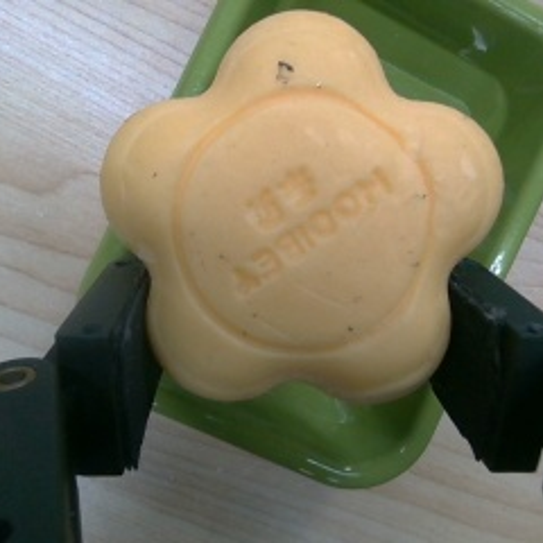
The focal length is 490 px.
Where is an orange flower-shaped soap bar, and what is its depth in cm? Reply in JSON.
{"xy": [304, 188], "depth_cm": 7.0}
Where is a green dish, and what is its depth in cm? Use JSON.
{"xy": [480, 55], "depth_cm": 13.9}
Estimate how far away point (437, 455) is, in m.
0.16
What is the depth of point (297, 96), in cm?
6.8
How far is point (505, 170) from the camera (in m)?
0.13
